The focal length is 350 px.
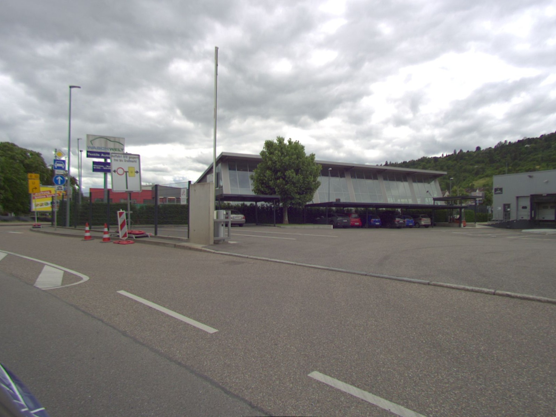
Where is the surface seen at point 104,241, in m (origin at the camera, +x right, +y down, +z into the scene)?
(-7.08, 1.32, 14.30)

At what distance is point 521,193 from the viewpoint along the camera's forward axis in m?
45.0

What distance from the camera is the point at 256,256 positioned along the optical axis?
32.7 feet

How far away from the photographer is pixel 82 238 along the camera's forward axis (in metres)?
16.4

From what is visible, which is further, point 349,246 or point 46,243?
point 46,243

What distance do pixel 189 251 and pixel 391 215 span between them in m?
30.2

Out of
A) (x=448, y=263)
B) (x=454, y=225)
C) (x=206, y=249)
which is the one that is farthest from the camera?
(x=454, y=225)

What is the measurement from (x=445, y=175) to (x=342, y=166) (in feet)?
80.5

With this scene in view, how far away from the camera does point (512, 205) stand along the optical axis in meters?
46.0

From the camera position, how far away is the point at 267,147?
35603 millimetres

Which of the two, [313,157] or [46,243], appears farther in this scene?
[313,157]

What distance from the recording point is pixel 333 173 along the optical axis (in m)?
59.5

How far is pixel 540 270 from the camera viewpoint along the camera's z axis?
23.1 ft

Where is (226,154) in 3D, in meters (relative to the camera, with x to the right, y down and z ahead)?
(-7.23, -7.52, 49.30)

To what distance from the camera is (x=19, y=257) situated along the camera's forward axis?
11.3 m

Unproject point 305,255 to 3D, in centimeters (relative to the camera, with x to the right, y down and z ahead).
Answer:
(80, 130, 985)

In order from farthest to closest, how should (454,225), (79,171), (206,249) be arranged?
(79,171) → (454,225) → (206,249)

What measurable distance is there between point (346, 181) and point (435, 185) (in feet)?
72.1

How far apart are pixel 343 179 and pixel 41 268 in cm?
5450

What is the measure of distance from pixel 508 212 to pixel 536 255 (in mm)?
43485

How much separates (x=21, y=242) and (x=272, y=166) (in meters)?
21.5

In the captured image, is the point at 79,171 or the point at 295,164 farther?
the point at 79,171

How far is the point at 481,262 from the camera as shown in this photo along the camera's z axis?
26.4ft
